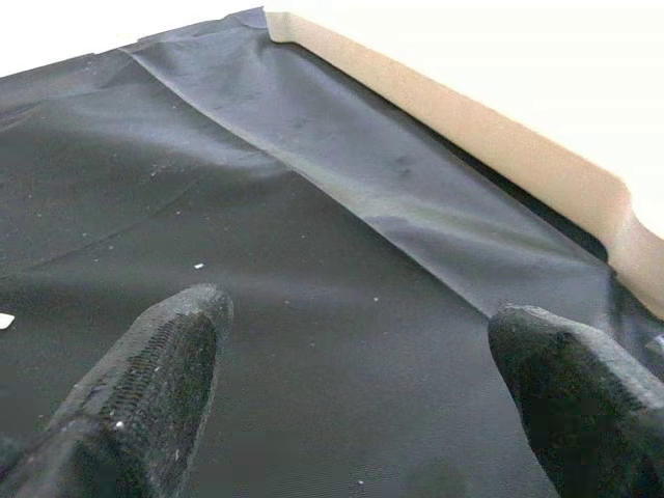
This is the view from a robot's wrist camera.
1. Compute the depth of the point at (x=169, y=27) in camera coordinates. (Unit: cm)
58.8 cm
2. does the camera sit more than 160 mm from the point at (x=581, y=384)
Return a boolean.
False
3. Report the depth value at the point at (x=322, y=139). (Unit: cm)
30.7 cm
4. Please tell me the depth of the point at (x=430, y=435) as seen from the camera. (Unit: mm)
160 mm
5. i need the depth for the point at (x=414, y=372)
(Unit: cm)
18.0 cm
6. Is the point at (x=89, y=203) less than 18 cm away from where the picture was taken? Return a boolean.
False
